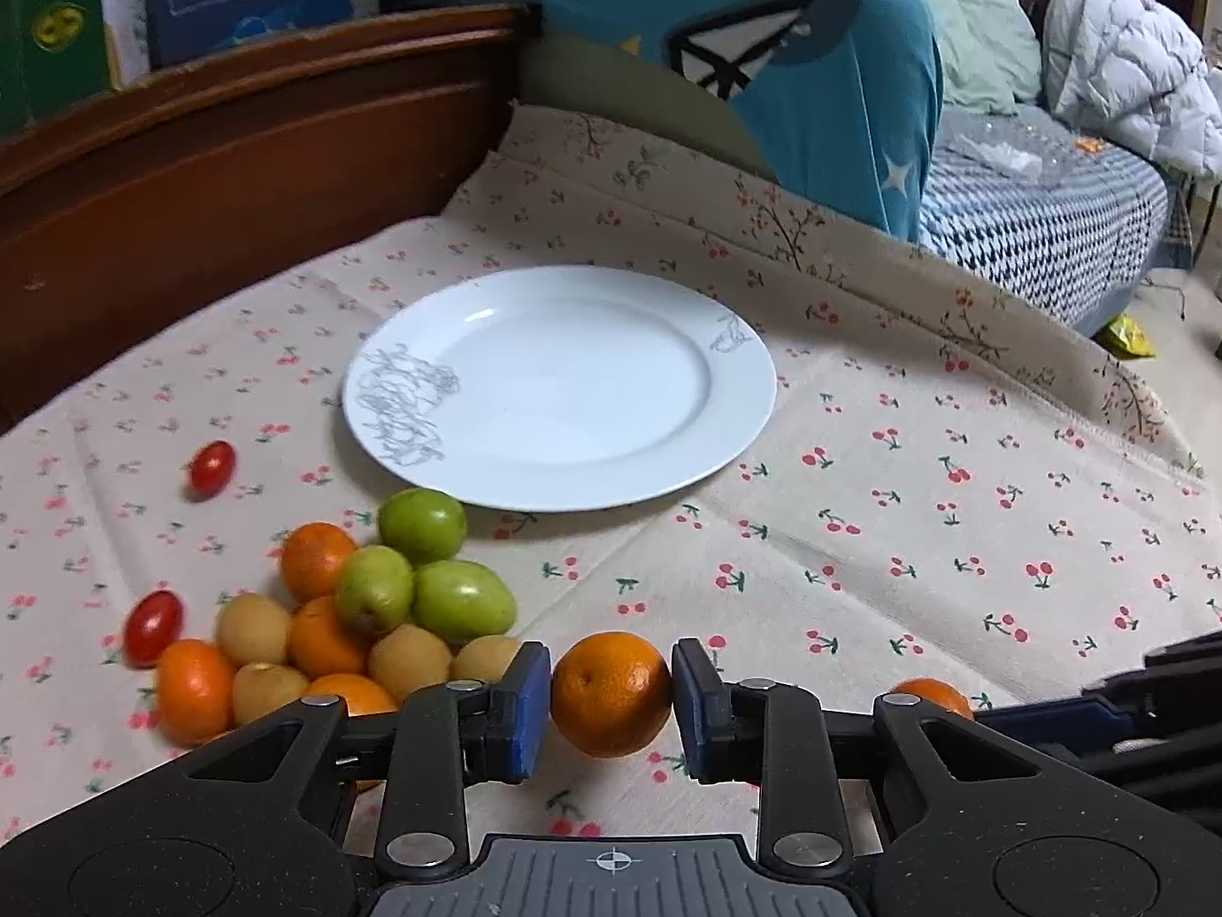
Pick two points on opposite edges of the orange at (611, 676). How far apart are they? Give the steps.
Physical size ≈ 2.9 cm
Edges: (611, 632), (611, 759)
Size in the image = 759 - 632 = 127 px
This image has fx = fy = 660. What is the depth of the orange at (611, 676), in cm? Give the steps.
Depth = focal length · physical size / size in the image = 660 · 2.9 / 127 = 15.1 cm
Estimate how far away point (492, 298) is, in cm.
36.4
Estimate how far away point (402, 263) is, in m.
0.415
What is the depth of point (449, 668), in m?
0.189
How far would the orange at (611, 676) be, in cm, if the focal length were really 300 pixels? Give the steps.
Depth = focal length · physical size / size in the image = 300 · 2.9 / 127 = 6.9 cm
